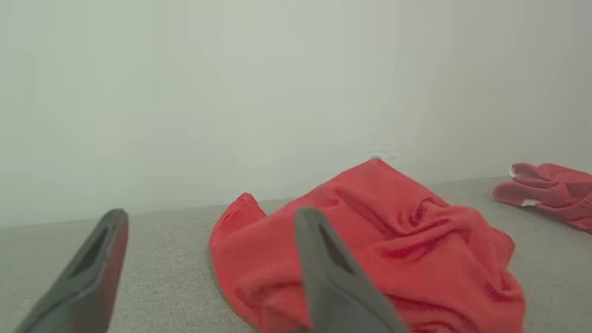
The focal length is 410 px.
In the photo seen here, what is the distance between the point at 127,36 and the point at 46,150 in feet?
0.610

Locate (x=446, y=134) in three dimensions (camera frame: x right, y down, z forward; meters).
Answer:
(0.263, -0.055, 0.806)

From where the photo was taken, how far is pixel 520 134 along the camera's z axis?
0.889 meters

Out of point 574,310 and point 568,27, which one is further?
point 568,27

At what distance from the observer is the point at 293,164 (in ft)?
2.233

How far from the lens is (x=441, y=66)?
750 mm

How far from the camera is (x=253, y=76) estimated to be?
1.977 feet

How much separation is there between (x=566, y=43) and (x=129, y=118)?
2.619 feet

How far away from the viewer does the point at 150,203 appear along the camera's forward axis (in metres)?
0.584

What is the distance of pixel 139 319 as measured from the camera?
25.5cm

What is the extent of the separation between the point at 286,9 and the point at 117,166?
0.324m

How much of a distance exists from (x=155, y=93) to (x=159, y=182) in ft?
0.425

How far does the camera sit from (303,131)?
67.1 cm

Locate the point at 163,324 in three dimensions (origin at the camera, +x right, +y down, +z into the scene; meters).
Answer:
(-0.089, 0.107, 0.256)

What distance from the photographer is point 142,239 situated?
0.358 m

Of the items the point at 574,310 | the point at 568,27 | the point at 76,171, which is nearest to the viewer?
the point at 574,310

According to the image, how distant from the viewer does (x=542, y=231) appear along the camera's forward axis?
1.650 ft

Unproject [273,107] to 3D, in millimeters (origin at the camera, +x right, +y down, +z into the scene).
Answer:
(-36, -89, 633)

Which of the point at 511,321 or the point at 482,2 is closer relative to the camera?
the point at 511,321

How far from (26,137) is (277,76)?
0.362 meters

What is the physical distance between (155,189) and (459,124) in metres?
0.558

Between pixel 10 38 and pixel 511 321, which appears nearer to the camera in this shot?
pixel 511 321

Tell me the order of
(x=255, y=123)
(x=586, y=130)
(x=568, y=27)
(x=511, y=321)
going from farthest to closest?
1. (x=586, y=130)
2. (x=568, y=27)
3. (x=255, y=123)
4. (x=511, y=321)
